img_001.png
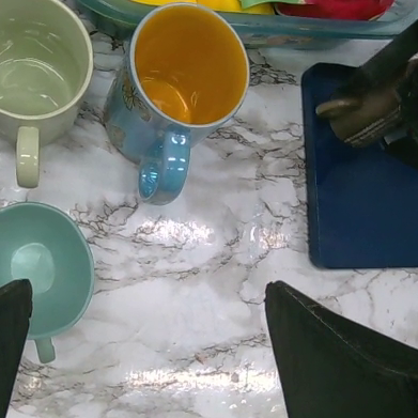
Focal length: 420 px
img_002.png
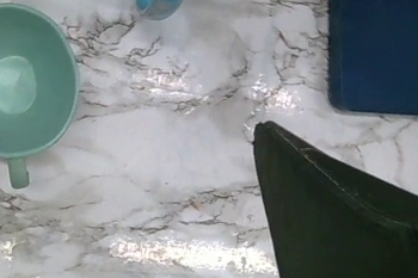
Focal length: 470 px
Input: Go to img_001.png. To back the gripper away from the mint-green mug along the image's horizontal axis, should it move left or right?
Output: right
